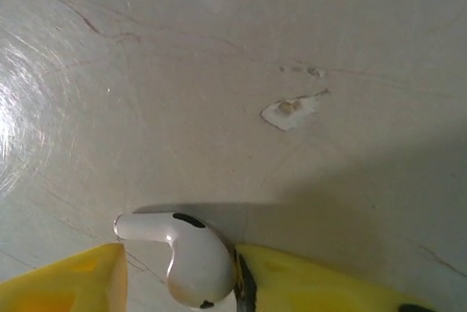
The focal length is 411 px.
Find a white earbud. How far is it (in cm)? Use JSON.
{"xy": [198, 264], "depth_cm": 8.5}
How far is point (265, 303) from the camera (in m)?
0.07
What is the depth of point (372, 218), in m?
0.07
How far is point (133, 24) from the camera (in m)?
0.07
